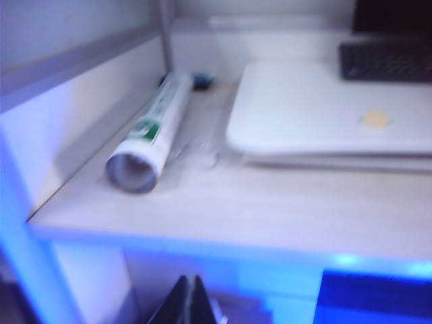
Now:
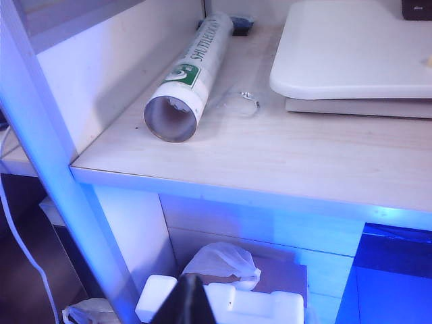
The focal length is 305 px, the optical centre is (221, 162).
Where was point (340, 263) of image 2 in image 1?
[304, 306]
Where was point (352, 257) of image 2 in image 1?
[314, 300]
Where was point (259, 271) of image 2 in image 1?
[226, 318]
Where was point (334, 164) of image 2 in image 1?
[286, 212]
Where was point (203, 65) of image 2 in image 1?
[164, 120]
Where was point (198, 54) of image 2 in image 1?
[160, 110]
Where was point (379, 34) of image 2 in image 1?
[322, 93]
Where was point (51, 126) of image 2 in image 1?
[9, 184]
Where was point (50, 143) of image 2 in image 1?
[7, 201]
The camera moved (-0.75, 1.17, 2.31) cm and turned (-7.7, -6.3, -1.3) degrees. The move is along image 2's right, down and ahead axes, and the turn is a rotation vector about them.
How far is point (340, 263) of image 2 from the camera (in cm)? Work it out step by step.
Match in image 1: (304, 306)
Lens distortion: small
Without the rotation = (304, 306) rotated by (7.7, 6.3, 1.3) degrees = (333, 265)
Parallax in x = 333 - 340 = -7 px, too small to triangulate
Estimated depth ~ 62.3 cm
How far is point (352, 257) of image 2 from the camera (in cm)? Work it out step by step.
Match in image 1: (314, 300)
Lens distortion: small
Without the rotation = (314, 300) rotated by (7.7, 6.3, 1.3) degrees = (344, 260)
Parallax in x = 344 - 352 = -8 px, too small to triangulate
Estimated depth ~ 60.3 cm
